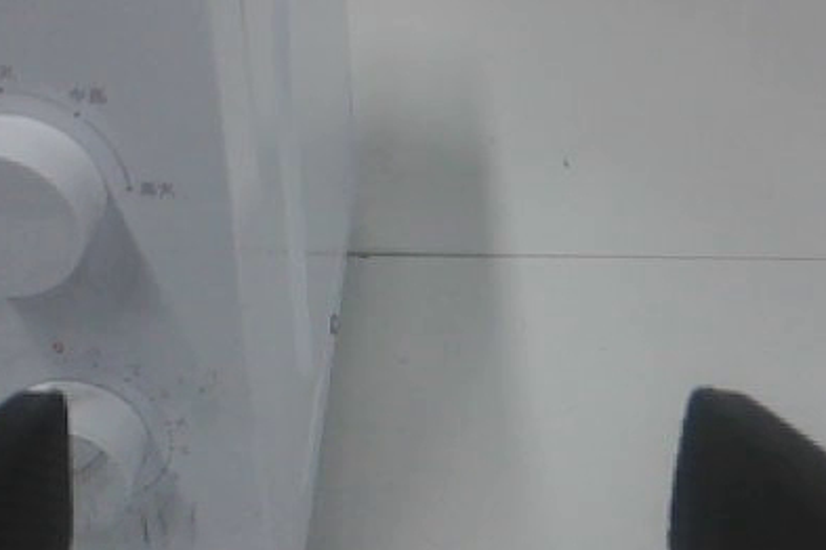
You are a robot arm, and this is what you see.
How far apart sideways are the gripper tips and the microwave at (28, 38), and in what direction? I need it in inches.
Left: 2.7 in
How far apart are the fingertips and the round button at (9, 200)? I need it in inches.
5.0 in
Which vertical way does the arm shift, in its camera's picture, to aim straight at the microwave?
Up
Estimate how much forward motion is left before the fingertips come level with the microwave. I need it in inches.
4.5 in
